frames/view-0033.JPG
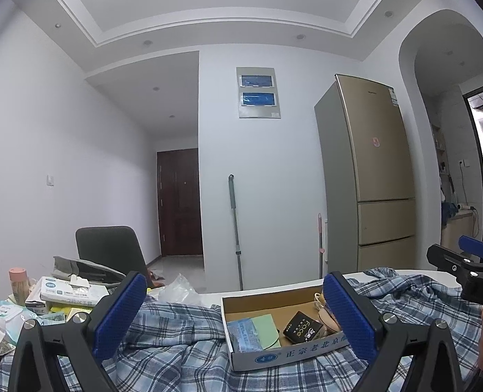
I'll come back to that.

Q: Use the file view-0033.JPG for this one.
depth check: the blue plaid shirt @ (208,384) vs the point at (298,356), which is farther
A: The point at (298,356).
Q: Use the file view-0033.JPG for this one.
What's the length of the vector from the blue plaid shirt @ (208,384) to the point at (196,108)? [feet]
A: About 11 feet.
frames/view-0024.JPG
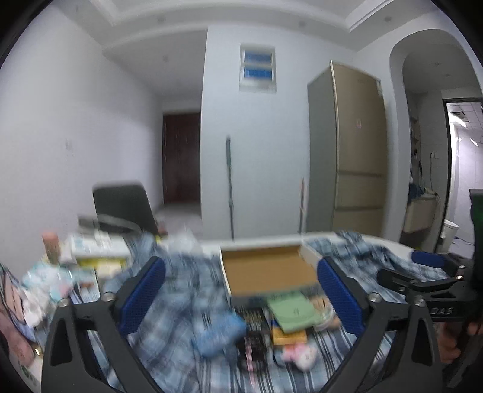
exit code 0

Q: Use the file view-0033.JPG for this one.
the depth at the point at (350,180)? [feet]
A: About 4 feet.
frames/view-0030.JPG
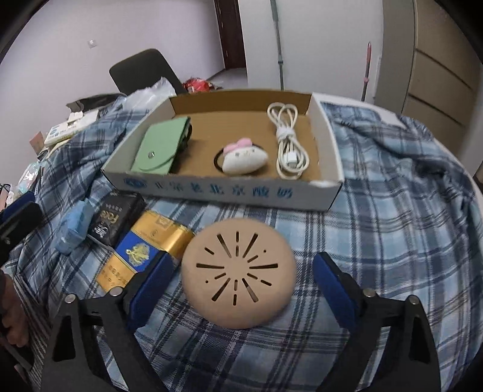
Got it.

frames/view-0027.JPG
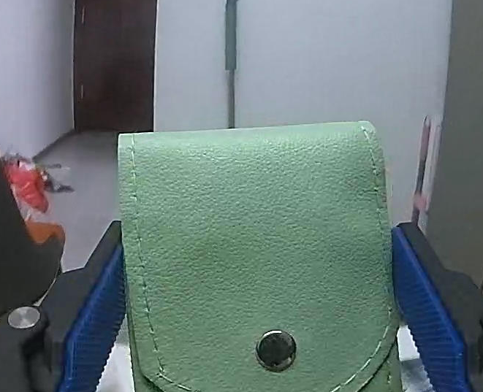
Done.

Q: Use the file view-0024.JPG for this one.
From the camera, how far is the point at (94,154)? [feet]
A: About 5 feet.
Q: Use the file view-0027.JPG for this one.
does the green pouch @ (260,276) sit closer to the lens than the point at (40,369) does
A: No.
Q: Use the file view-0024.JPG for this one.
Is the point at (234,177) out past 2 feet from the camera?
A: Yes.
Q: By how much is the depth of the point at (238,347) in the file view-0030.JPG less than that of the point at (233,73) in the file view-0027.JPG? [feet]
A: 4 feet.
